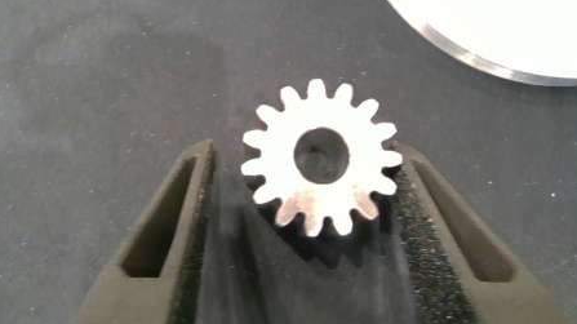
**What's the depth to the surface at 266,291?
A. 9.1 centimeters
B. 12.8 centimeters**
B.

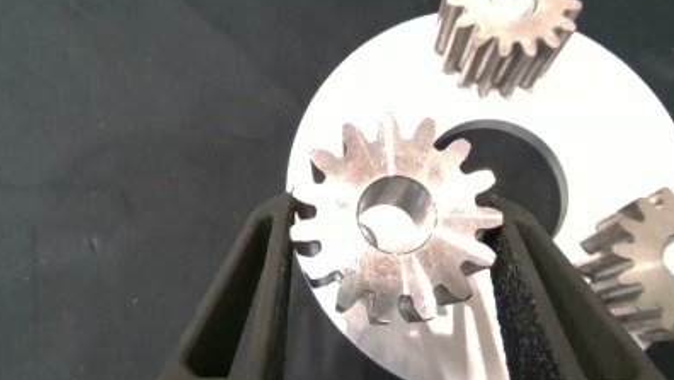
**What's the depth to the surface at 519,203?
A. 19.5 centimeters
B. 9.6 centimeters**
A.

